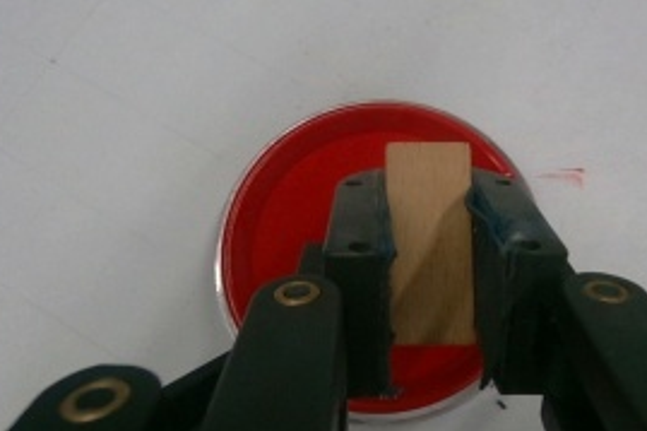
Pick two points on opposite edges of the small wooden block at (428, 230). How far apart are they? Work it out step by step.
Real span: about 4.0 cm
Endpoints: (427, 142), (431, 342)
Apparent span = sqrt((431 - 427)^2 + (342 - 142)^2) = 200 px
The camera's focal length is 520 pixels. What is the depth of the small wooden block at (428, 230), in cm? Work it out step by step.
Depth = focal length * real span / apparent span = 520 * 4.0 / 200 = 10.4 cm
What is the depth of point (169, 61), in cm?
15.3
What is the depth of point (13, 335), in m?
0.136
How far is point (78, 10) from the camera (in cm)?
15.7
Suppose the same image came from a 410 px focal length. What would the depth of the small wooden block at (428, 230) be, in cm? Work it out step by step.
Depth = focal length * real span / apparent span = 410 * 4.0 / 200 = 8.2 cm
